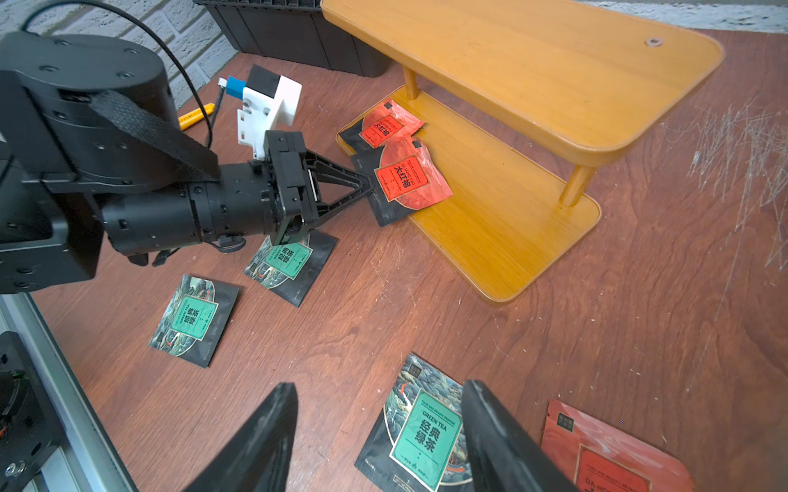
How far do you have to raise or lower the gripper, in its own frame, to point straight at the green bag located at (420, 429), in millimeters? It's 130 millimeters down.
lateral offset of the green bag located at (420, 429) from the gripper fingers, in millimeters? 30 millimeters right, approximately.
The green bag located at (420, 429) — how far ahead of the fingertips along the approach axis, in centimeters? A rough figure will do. Something like 7 centimeters.
